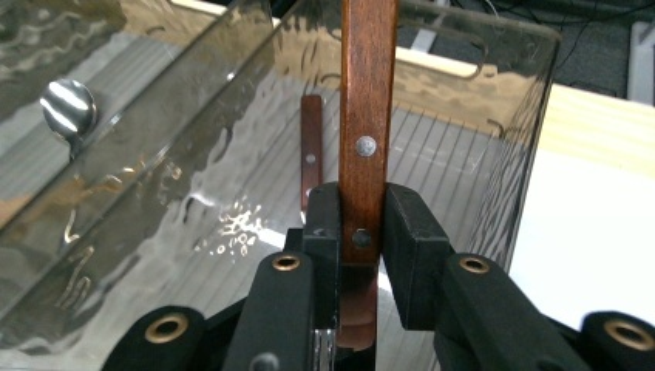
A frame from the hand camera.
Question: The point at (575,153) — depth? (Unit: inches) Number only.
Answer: 9.8

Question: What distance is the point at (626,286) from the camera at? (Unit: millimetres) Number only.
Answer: 190

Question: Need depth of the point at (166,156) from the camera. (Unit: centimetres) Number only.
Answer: 15.6

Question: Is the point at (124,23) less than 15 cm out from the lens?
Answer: no

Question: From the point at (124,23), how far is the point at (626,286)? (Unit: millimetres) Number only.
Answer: 447

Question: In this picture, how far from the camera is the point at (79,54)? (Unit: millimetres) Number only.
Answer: 312

